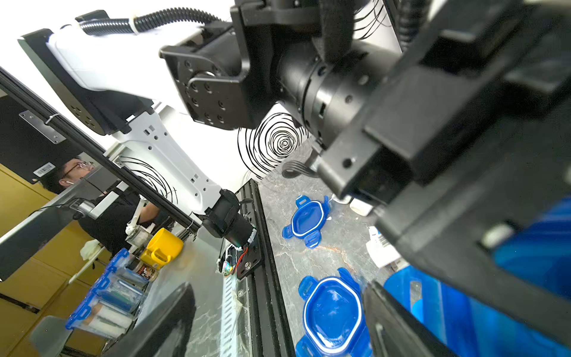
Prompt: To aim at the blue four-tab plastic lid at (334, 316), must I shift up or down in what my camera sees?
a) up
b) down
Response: b

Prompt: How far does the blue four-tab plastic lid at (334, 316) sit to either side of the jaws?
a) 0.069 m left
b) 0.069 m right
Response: b

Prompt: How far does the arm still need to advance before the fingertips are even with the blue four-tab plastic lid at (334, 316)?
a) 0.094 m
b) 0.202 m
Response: a

